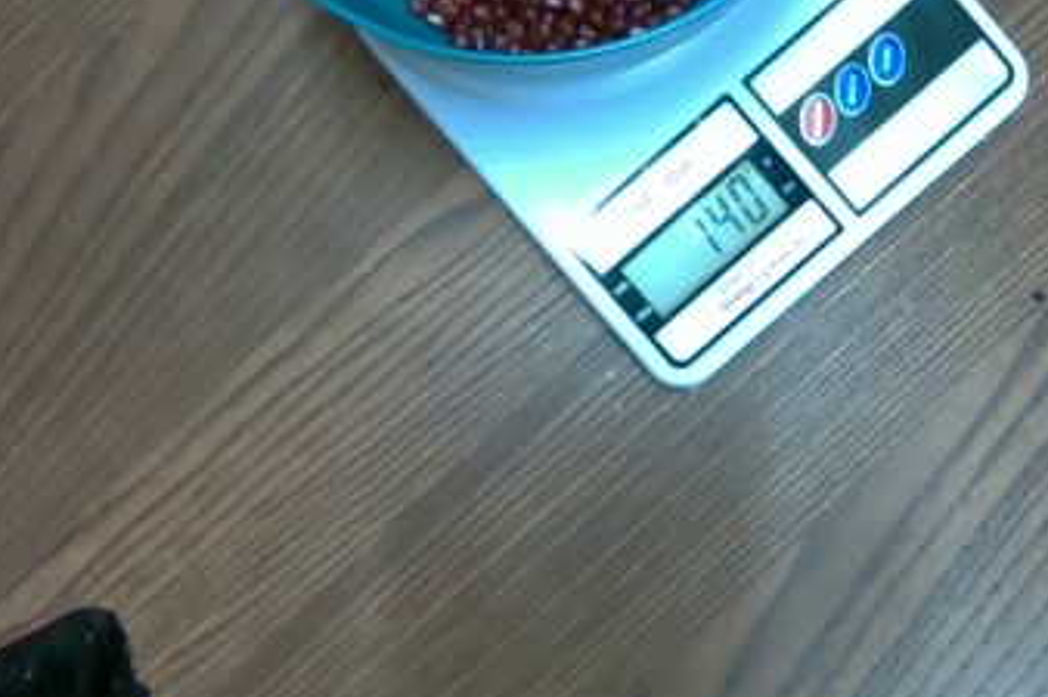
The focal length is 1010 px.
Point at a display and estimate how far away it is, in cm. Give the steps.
Location: (733, 215)
Opposite edges: (640, 294), (770, 183)
Size in pixels = sqrt((770 - 640)^2 + (294 - 183)^2) = 171 px
True size: about 5.3 cm
Depth = focal length * true size / size in pixels = 1010 * 5.3 / 171 = 31.3 cm
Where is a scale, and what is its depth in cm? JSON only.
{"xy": [699, 159], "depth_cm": 31.2}
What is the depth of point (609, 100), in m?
0.31
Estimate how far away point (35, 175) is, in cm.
34.5
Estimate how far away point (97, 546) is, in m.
0.33
